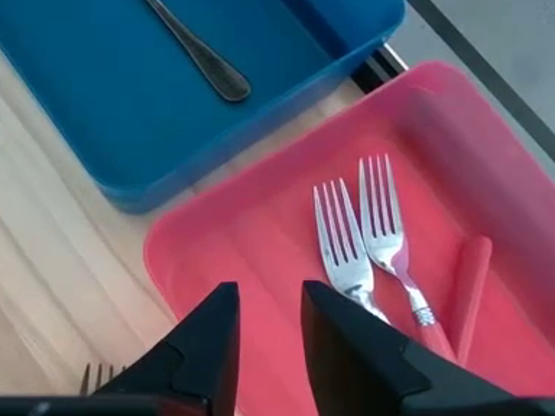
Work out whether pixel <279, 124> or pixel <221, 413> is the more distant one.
Pixel <279, 124> sits farther back.
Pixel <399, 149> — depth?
Its depth is about 29.4 cm.
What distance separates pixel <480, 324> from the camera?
27.4 cm from the camera.
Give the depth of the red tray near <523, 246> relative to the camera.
Around 26.9 cm.
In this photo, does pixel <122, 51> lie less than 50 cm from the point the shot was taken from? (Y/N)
Y
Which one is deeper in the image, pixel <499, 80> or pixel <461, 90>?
Pixel <499, 80> is deeper.
